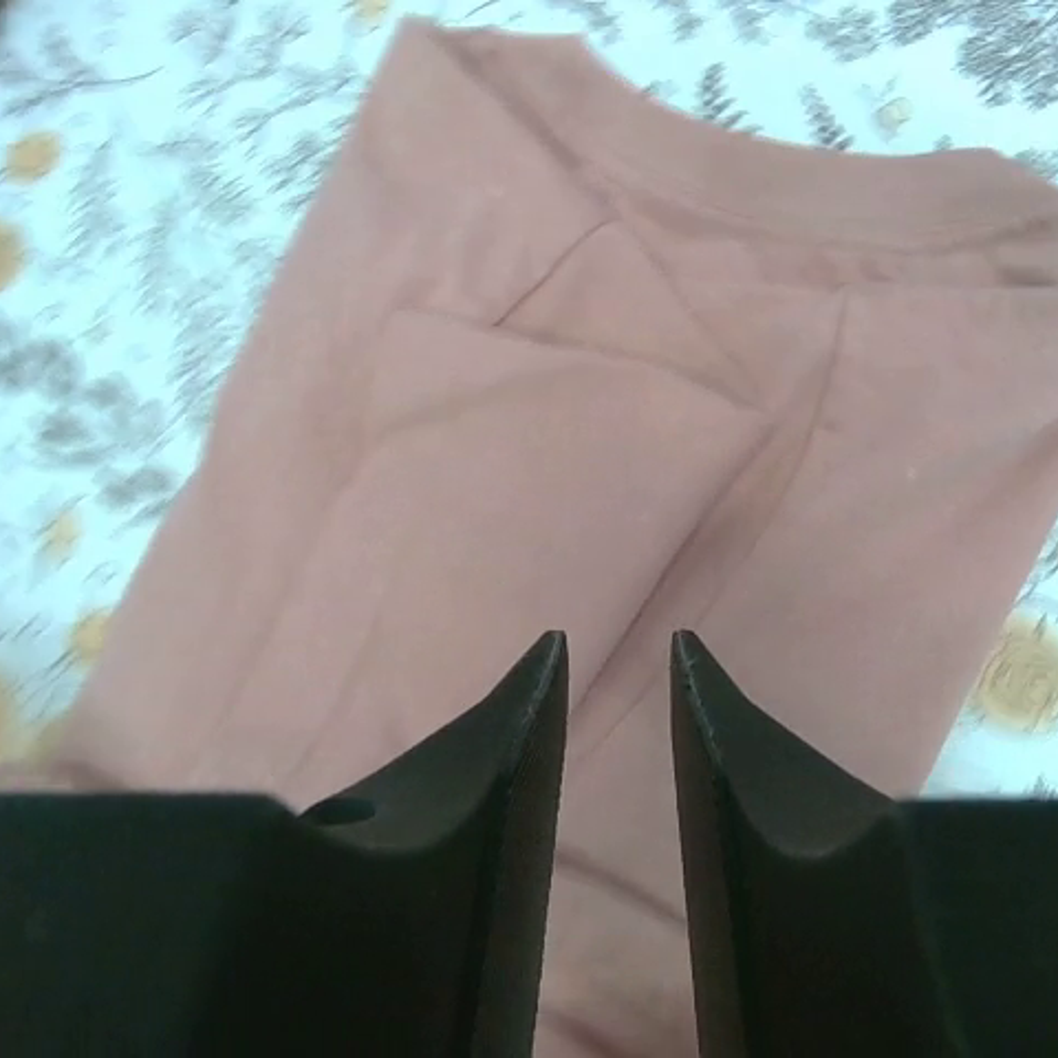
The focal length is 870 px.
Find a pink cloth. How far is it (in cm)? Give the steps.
Pixel: (611, 369)
Endpoints: (260, 313), (958, 709)
Size in pixels = sqrt((958 - 260)^2 + (709 - 313)^2) = 803 px
Actual size: about 24.0 cm
Depth = focal length * actual size / size in pixels = 870 * 24.0 / 803 = 26.0 cm
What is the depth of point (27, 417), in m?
0.287
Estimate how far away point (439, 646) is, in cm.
25.1
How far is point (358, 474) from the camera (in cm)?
26.3
